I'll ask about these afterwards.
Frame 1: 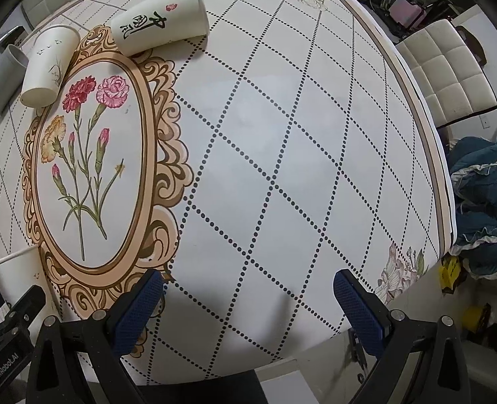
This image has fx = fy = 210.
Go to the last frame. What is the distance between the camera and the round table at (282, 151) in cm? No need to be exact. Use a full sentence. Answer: From where the picture was taken, the round table at (282, 151) is about 18 cm away.
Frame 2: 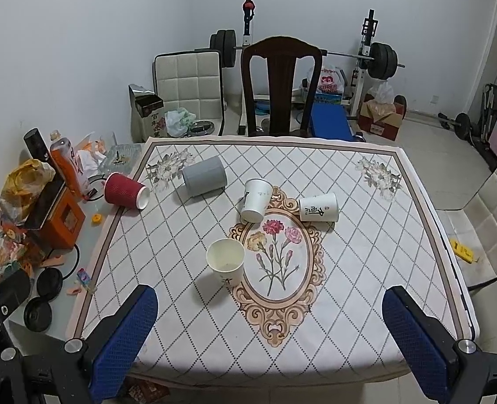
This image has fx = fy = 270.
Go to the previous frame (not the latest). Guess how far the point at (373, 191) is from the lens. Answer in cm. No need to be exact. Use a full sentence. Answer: The depth at the point at (373, 191) is 19 cm.
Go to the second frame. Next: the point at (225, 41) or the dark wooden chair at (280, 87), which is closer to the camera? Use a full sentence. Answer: Between the point at (225, 41) and the dark wooden chair at (280, 87), the lens is nearest to the dark wooden chair at (280, 87).
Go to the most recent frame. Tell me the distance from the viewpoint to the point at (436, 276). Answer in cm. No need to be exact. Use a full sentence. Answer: The distance from the camera to the point at (436, 276) is 54 cm.
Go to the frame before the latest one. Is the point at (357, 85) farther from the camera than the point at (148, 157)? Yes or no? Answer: Yes.
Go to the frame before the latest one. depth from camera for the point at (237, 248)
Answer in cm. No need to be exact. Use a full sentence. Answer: Measured from the camera, the point at (237, 248) is 16 cm away.
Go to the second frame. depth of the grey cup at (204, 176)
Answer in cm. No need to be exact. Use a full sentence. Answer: The estimated depth of the grey cup at (204, 176) from the camera is 73 cm.
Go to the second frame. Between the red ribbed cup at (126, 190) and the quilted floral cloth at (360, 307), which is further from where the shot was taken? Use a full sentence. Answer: Of the two, the quilted floral cloth at (360, 307) and the red ribbed cup at (126, 190), the farther is the red ribbed cup.
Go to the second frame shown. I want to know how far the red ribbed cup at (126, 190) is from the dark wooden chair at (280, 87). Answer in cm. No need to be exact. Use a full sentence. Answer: The estimated distance from the dark wooden chair at (280, 87) to the red ribbed cup at (126, 190) is 109 cm.
